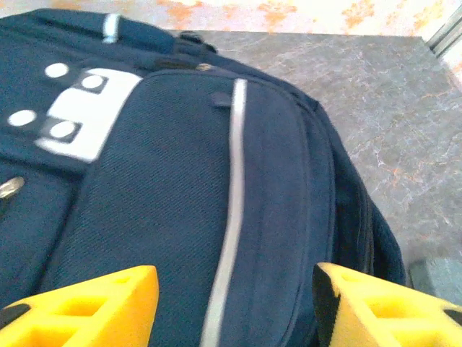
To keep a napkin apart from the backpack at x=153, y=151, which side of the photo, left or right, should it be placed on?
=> Right
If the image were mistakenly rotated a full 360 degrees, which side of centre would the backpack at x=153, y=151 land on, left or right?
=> Left
